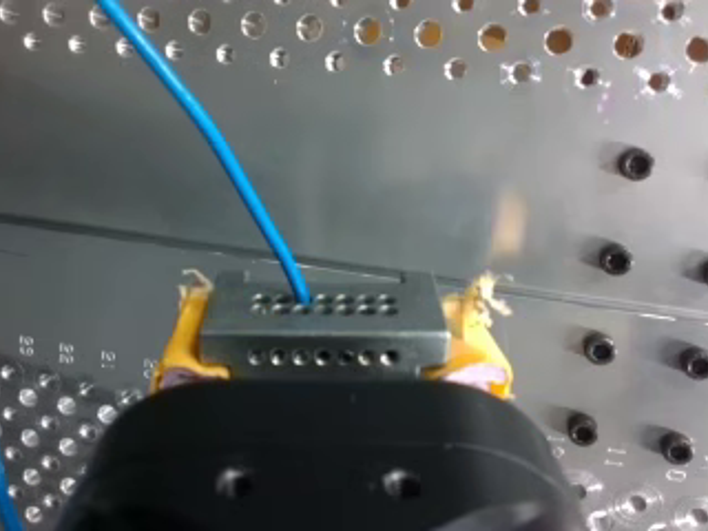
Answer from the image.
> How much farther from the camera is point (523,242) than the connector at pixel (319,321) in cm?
Estimated 11.1 centimeters.
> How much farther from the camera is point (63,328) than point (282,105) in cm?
Estimated 4.3 centimeters.
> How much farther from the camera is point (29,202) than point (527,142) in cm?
Estimated 4.7 centimeters.
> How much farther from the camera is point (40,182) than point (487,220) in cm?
Estimated 3.6 centimeters.
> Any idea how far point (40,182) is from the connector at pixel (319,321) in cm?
Just about 19.5 centimeters.
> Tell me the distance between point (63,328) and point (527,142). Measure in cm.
~20.0 centimeters
